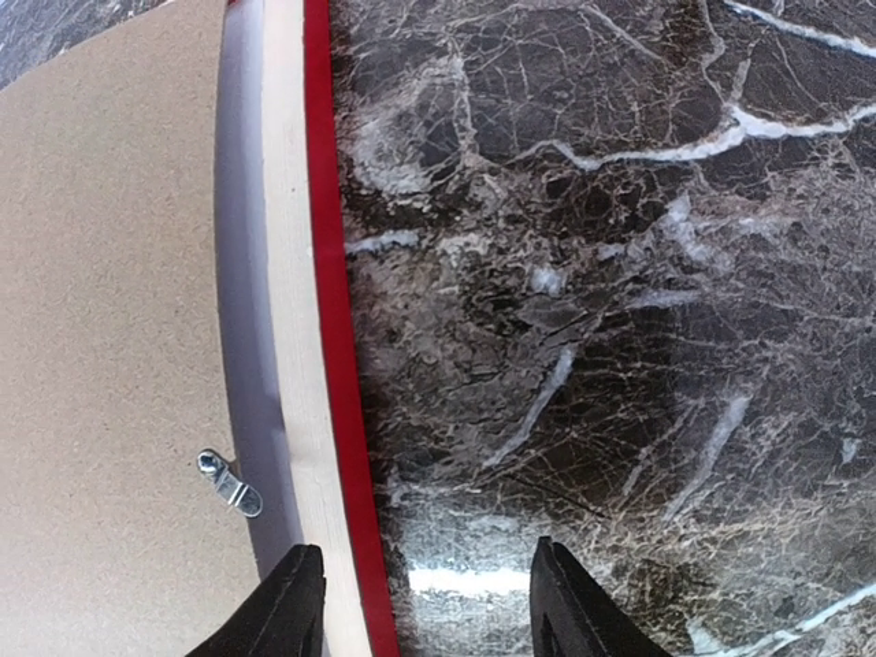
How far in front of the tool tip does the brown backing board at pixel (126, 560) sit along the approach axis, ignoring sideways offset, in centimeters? Close to 3.5 cm.
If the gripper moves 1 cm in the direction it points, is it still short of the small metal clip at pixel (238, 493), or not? yes
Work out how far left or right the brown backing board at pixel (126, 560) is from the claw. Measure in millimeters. It comes to 128 mm to the left.
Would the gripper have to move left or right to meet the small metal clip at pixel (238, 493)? Left, that's it.
